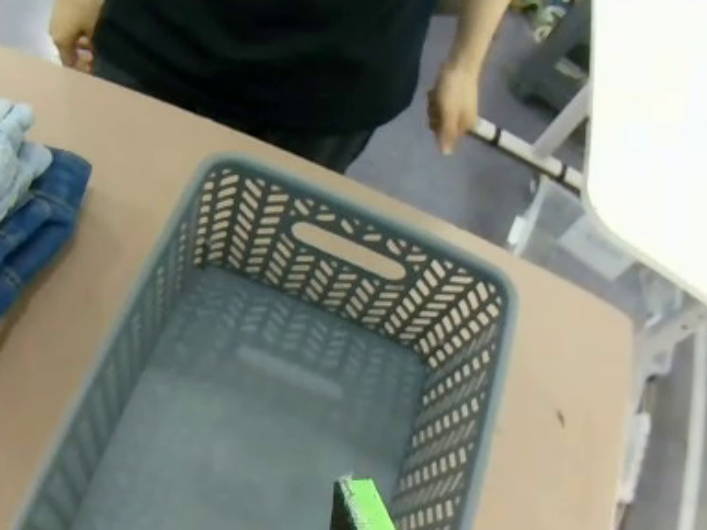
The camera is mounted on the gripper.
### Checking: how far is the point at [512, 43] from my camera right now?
94.2 in

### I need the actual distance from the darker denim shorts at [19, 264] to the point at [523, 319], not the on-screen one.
16.4 in

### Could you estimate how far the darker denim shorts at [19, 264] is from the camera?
16.5 in

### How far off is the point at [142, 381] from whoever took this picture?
17.4 in

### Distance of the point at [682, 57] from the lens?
39.5 in

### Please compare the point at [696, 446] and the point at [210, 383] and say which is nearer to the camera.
the point at [210, 383]

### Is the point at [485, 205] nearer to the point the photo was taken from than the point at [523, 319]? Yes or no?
no

